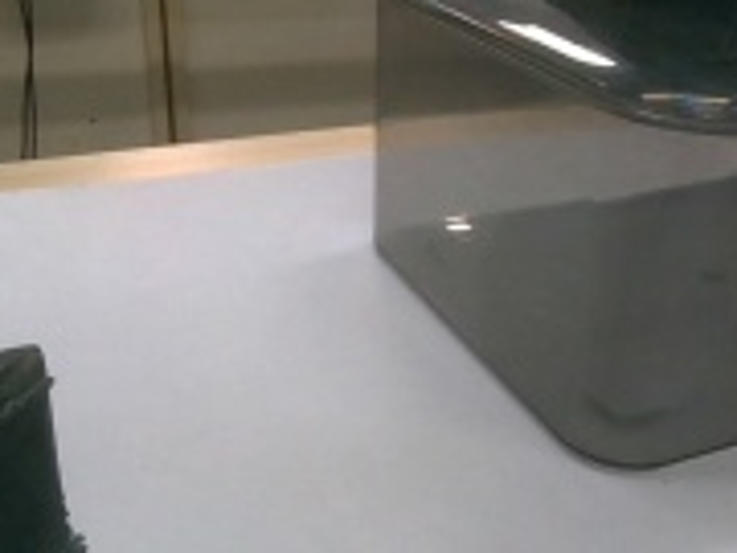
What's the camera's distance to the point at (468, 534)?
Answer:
Approximately 21.1cm.
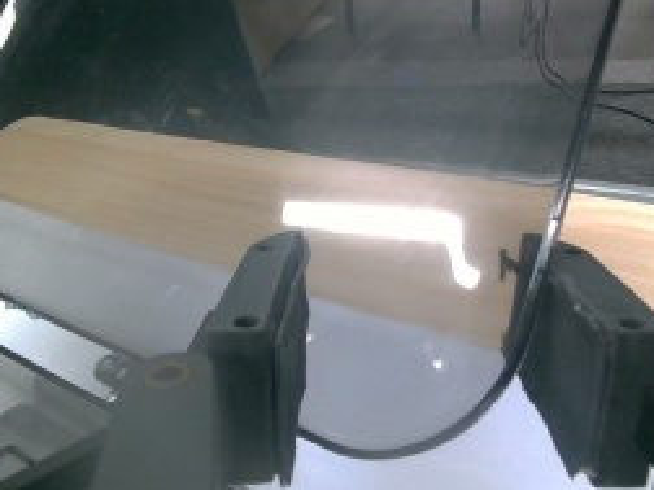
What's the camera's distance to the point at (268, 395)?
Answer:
Approximately 7.4cm.
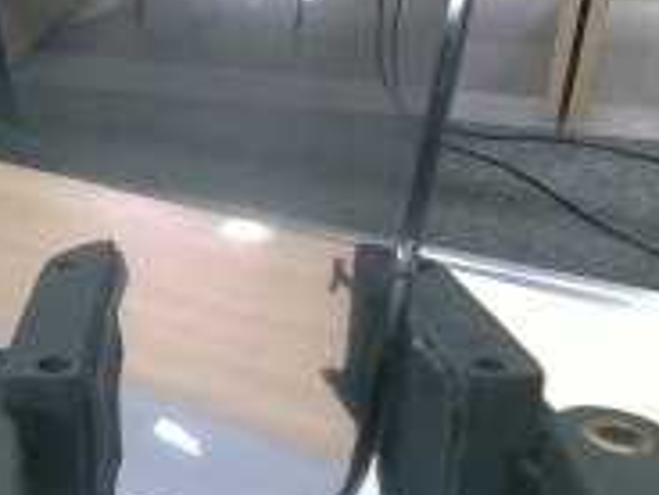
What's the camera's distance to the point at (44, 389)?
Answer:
Approximately 6.5cm.
